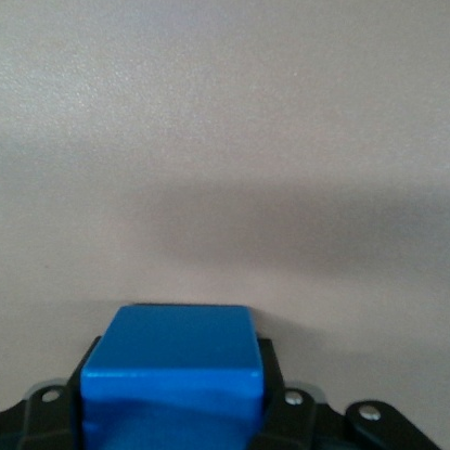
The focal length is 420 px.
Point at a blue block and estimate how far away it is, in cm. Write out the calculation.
Location: (174, 383)
Edge pixels: (81, 386), (262, 386)
Size in pixels = 262 - 81 = 181 px
Real size ≈ 4.8 cm
Distance = focal length · real size / size in pixels = 420 · 4.8 / 181 = 11.1 cm
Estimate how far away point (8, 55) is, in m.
0.15
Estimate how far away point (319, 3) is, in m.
0.14
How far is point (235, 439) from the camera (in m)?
0.11
